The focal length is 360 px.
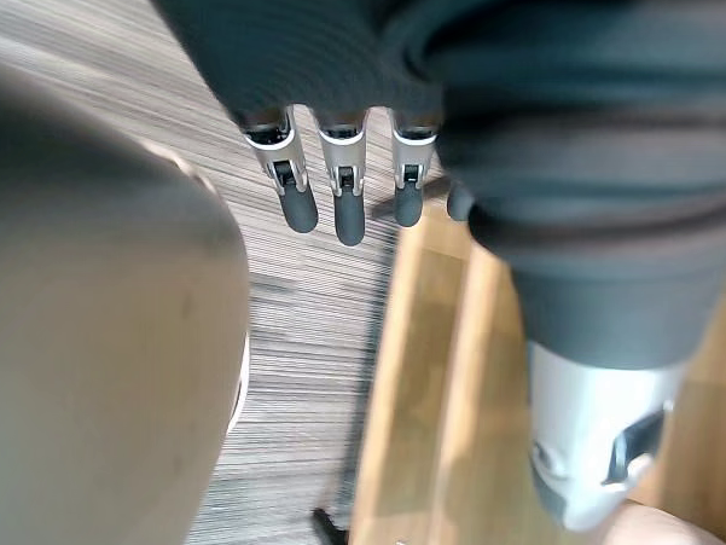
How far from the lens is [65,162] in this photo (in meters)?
0.092

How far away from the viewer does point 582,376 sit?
61 mm

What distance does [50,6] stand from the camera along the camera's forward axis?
44.9 centimetres

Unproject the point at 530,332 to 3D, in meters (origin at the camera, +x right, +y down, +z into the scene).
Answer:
(0.032, 0.012, 0.069)

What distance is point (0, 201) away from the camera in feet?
0.226

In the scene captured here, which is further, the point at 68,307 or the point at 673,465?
the point at 673,465

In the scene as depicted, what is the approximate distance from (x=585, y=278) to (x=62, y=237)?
0.102m

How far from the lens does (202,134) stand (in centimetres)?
52.8

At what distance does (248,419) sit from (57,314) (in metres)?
0.527

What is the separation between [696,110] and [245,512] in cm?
66.2

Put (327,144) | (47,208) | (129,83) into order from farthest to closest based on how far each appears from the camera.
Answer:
(129,83) → (327,144) → (47,208)

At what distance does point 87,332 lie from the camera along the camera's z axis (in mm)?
83

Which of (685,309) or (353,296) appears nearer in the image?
(685,309)

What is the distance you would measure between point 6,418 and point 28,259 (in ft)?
0.096

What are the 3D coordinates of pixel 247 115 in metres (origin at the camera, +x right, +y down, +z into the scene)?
(-0.028, -0.039, 0.092)

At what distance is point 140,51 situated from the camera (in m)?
0.496

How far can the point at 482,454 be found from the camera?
14.71 inches

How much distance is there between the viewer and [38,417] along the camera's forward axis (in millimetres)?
70

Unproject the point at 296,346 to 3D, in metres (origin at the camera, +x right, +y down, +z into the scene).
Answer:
(-0.106, 0.118, 0.583)

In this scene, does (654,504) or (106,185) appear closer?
(106,185)

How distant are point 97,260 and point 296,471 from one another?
58.8 centimetres

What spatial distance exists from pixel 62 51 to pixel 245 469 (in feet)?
1.967

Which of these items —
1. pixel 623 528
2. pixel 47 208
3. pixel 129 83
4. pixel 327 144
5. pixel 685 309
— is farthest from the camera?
pixel 129 83
